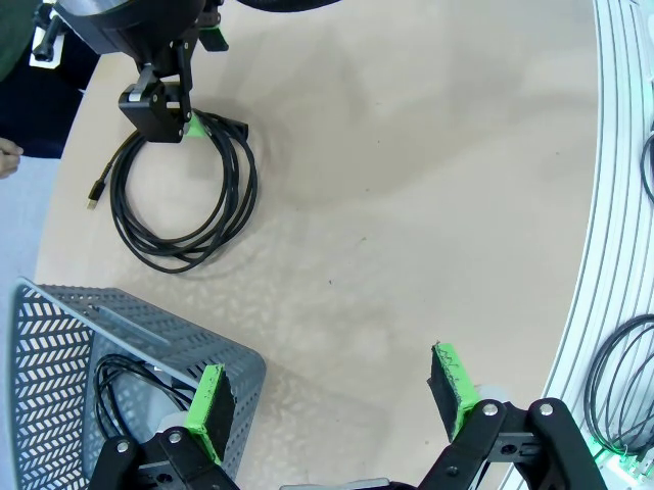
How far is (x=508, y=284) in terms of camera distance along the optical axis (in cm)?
29.8

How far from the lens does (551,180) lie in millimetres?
294

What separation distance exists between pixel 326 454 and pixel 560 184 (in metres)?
0.337

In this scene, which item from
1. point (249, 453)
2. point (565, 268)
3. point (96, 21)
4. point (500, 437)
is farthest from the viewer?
point (249, 453)

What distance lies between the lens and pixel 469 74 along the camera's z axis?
0.305 meters

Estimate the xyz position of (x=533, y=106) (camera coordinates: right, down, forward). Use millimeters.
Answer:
(197, -137, 296)

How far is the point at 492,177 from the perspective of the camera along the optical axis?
0.302m

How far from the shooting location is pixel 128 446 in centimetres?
8.1

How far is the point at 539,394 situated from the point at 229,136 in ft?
1.253

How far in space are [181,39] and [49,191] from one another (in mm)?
1571

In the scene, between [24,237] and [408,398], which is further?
[24,237]

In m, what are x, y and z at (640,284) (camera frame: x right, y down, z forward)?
(0.323, 0.035, 0.281)

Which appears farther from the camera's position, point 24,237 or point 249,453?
point 24,237

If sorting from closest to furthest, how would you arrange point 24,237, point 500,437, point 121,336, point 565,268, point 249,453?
point 500,437 → point 121,336 → point 565,268 → point 249,453 → point 24,237

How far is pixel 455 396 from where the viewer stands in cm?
10.0

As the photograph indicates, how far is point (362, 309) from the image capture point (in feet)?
1.034

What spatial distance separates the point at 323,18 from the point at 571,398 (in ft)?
1.488

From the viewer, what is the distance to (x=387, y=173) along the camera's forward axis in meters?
0.314

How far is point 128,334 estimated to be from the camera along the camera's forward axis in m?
0.237

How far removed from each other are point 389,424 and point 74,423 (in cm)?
36.6

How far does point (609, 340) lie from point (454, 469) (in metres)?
0.331

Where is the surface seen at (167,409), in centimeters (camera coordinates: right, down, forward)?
(-16.8, 16.8, 33.8)

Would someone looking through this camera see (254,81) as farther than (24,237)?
No
